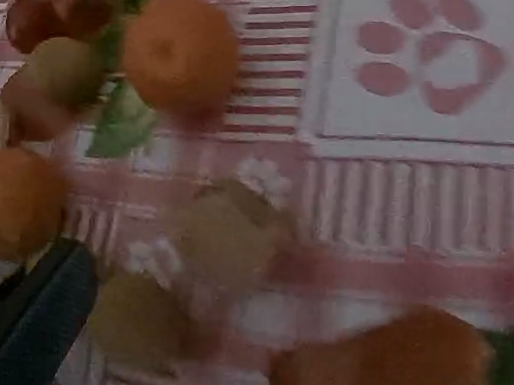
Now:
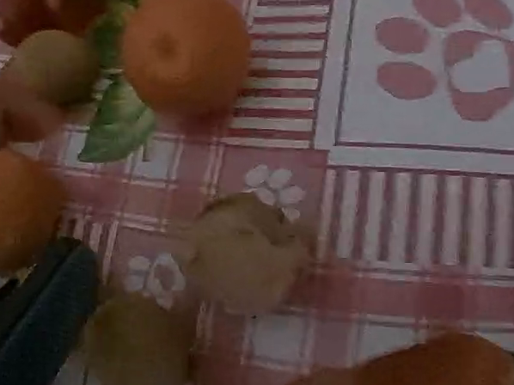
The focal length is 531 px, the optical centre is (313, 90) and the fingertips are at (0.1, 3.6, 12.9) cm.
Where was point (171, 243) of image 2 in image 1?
[168, 229]
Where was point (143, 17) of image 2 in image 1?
[142, 24]
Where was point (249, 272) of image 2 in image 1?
[239, 256]
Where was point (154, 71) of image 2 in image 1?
[153, 73]
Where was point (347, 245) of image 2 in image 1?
[327, 229]
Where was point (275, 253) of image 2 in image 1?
[261, 237]
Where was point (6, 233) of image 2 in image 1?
[13, 230]
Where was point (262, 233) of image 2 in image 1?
[250, 219]
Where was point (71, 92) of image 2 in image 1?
[78, 94]
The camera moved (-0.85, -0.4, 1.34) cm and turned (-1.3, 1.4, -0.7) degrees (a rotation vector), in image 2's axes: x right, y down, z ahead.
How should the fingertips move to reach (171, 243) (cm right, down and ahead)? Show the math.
Match in image 1: (168, 229)
Lens distortion: significant, but it mostly cancels in the depth
With the camera's turn undone = (168, 229) rotated by (1.3, -1.4, 0.7) degrees = (153, 215)
Parallax in y = 215 - 243 = -28 px
Pixels from centre = 215 - 90 = 125 px
Depth = (focal length * move down - pixels from centre * move ahead) / parallax = (531 * (-0.4) - 125 * 1.34) / (-28) = (-212.4 - 167.5) / (-28) = -379.9 / (-28) = 13.6 cm
Right of the camera: about -3.9 cm
Down from the camera: about 4.2 cm
From the fingertips = (right, down, depth) - fingertips = (-3.9, 4.2, 13.6) - (0.1, 3.6, 12.9) = (-4.0, 0.6, 0.7) cm
Would closing now pinch that exact spot? maybe
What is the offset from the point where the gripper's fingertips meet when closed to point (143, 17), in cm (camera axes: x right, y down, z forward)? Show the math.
Match in image 1: (142, 24)
Lens distortion: small
With the camera's turn undone = (142, 24) rotated by (1.3, -1.4, 0.7) degrees = (128, 9)
Parallax in x = 128 - 143 = -15 px
Pixels from centre = 128 - 313 = -185 px
Depth = (focal length * move right - pixels from centre * move ahead) / parallax = (531 * (-0.85) - (-185) * 1.34) / (-15) = (-451.35 - (-247.9)) / (-15) = -203.45 / (-15) = 13.6 cm
Right of the camera: about -4.5 cm
Down from the camera: about -1.9 cm
From the fingertips = (right, down, depth) - fingertips = (-4.5, -1.9, 13.6) - (0.1, 3.6, 12.9) = (-4.6, -5.5, 0.7) cm
Would closing now pinch that exact spot? no
